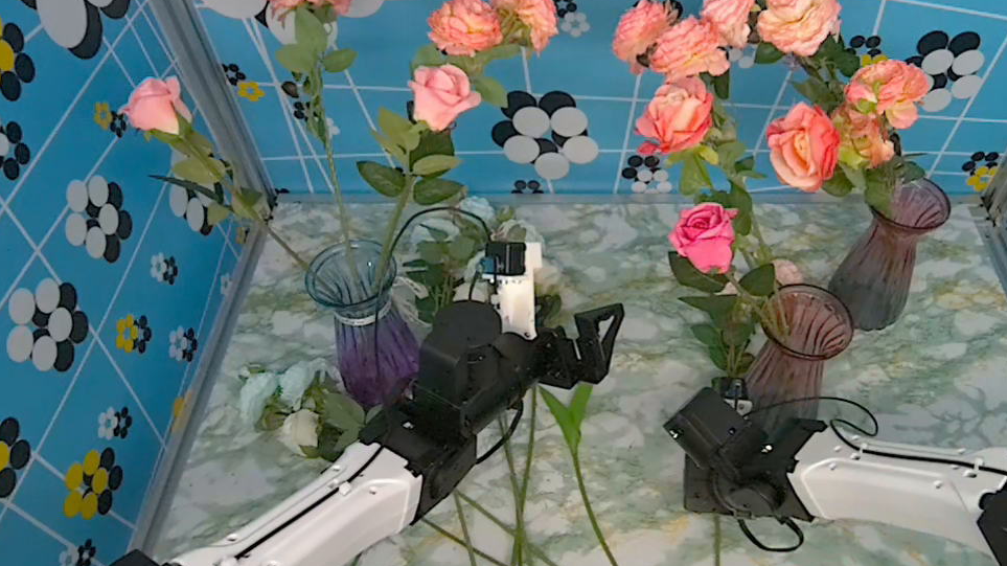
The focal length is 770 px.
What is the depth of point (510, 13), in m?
0.743
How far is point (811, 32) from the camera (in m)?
0.745
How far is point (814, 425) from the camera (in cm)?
67.1
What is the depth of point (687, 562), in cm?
87.1
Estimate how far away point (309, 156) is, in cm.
120.8
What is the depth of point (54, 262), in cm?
79.1
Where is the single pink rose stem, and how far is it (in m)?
(803, 140), 0.687 m
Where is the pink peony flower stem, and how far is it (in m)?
(732, 6), 0.747 m
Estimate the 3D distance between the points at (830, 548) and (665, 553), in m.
0.190
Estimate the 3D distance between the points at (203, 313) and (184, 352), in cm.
7.3
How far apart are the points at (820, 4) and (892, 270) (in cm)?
40.0
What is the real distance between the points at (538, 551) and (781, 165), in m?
0.506
